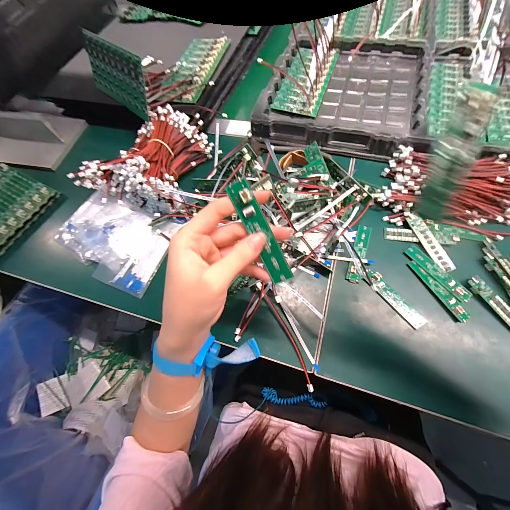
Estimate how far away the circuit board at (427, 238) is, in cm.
29.8
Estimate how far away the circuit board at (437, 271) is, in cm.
28.7
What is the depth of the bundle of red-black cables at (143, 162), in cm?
37.6
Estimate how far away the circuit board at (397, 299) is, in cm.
28.2
